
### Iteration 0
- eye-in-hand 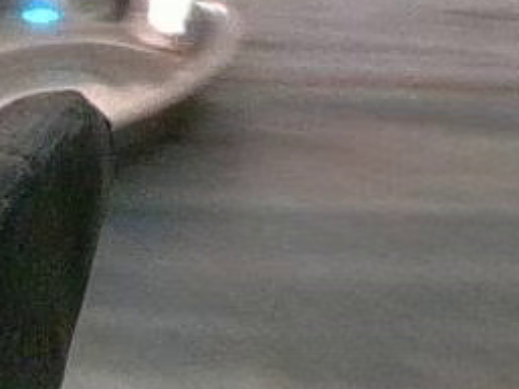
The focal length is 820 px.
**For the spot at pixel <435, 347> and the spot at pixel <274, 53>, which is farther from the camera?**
spot at pixel <274, 53>


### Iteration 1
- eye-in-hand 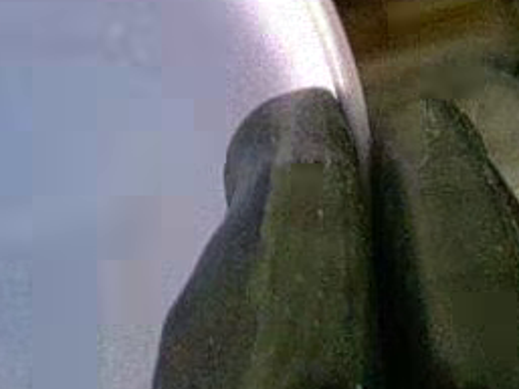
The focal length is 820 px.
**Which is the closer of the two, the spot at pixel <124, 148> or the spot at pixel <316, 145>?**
spot at pixel <316, 145>

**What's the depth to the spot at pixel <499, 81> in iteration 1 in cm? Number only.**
93.2

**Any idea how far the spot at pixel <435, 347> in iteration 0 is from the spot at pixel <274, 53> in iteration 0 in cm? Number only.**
17.2

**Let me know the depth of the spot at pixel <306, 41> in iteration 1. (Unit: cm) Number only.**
9.5

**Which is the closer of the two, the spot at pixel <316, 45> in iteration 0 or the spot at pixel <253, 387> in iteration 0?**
spot at pixel <253, 387> in iteration 0

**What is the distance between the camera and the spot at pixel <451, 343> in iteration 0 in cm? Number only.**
20.5

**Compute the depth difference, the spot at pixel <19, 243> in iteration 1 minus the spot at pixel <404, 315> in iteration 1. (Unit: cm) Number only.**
7.9

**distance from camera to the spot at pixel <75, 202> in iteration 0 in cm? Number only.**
9.0

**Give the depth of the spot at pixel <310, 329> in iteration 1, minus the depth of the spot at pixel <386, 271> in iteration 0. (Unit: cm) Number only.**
-16.6

